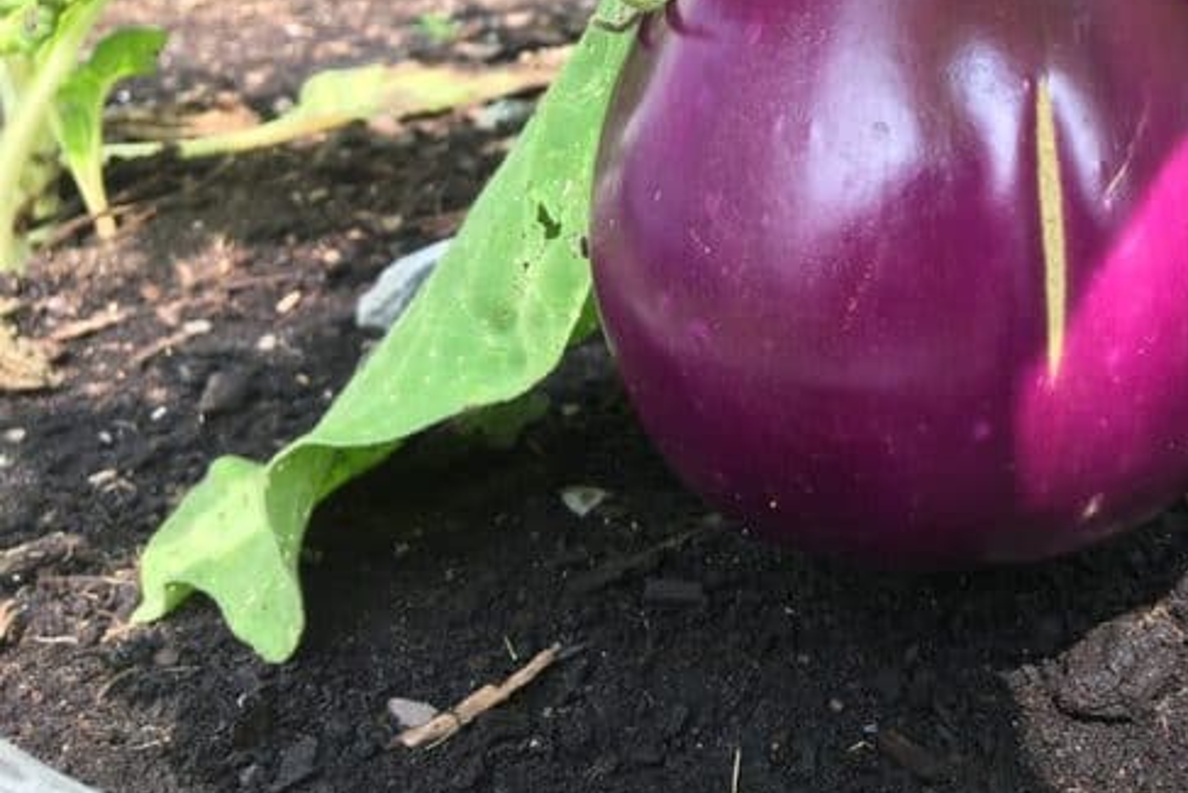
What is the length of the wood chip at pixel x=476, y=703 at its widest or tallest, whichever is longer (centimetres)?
3.1 centimeters.
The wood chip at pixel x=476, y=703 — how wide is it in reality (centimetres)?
0.4 centimeters.
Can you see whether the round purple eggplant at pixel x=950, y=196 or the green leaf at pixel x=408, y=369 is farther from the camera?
The green leaf.
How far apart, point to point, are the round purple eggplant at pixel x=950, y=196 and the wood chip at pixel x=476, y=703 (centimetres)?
14.6 centimeters.
